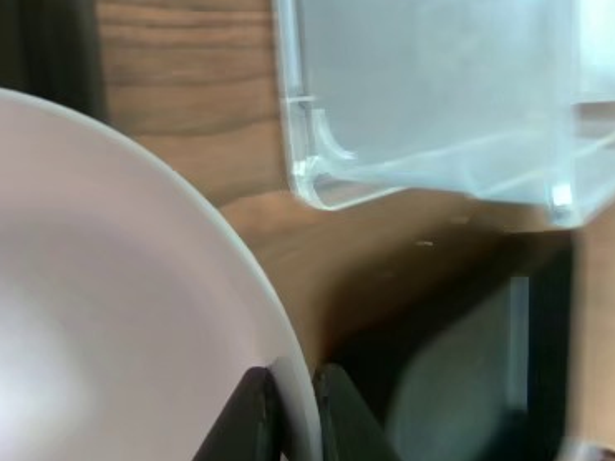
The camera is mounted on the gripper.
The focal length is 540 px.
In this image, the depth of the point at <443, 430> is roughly 36 cm.
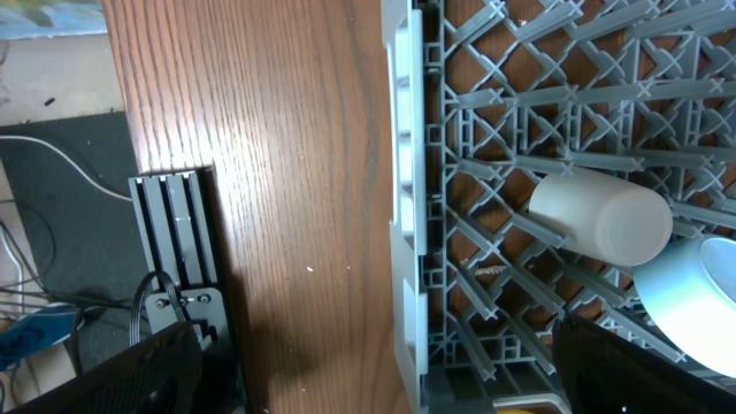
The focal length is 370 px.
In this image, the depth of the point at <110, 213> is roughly 117 cm.
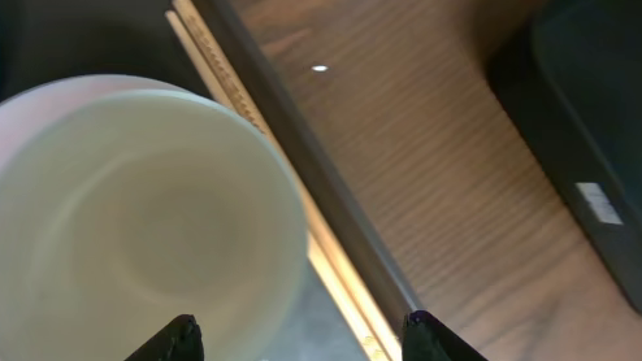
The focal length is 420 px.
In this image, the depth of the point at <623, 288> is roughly 22 cm.
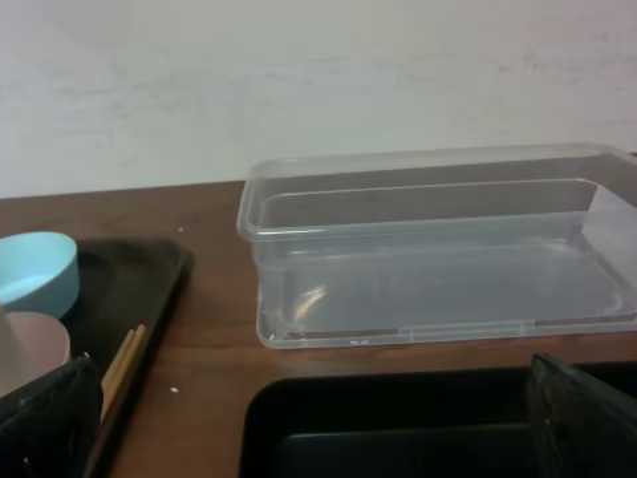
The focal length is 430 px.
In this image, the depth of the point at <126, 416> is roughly 28 cm.
